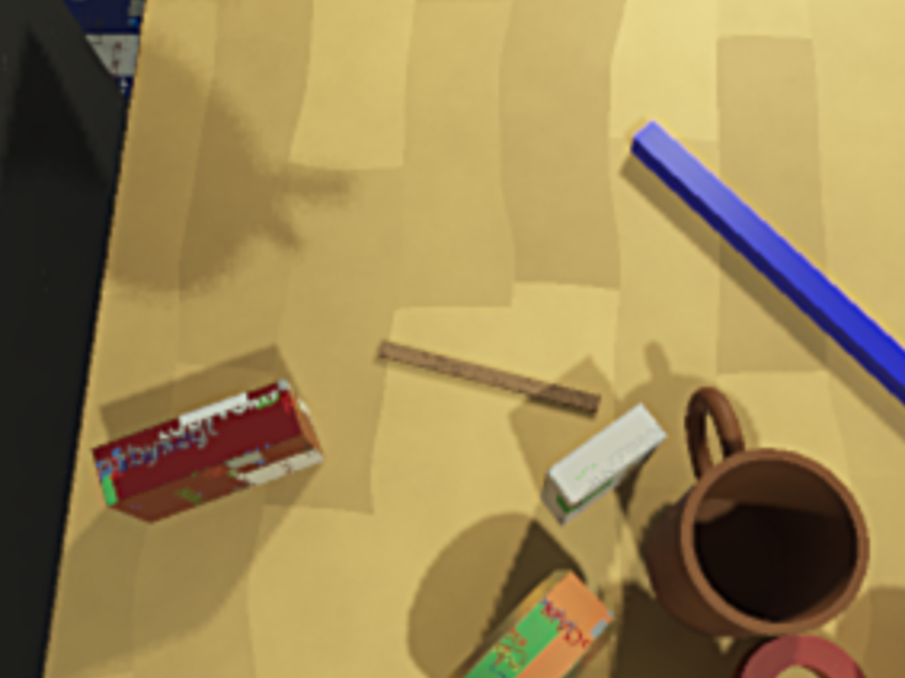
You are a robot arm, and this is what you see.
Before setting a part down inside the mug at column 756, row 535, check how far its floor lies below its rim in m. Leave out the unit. 0.091
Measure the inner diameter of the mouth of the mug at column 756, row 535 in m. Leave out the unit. 0.064
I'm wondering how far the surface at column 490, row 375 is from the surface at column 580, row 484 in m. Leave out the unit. 0.103
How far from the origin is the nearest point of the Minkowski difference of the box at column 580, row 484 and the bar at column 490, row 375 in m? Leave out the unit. 0.018
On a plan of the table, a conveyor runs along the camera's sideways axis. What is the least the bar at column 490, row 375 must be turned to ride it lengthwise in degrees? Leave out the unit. 16
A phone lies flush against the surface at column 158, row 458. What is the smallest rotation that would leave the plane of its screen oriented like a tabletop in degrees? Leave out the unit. 0
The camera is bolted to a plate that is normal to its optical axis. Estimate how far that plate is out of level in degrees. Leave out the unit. 19
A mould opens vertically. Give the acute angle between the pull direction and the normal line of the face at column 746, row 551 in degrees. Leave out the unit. 0
